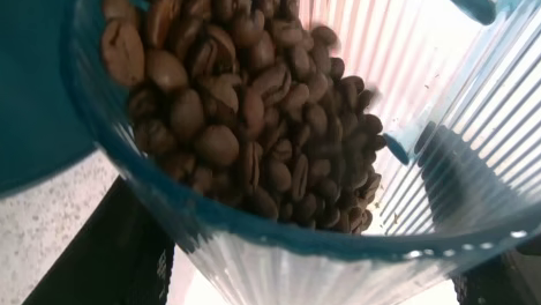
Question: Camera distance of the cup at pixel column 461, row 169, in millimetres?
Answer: Approximately 115 mm.

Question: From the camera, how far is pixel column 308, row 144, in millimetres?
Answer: Looks like 109 mm.

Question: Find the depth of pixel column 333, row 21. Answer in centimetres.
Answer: 13.2 cm.

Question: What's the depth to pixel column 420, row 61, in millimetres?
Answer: It's about 127 mm away.

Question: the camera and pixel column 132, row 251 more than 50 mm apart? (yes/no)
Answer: yes

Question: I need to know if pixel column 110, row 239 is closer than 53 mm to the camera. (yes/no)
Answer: no

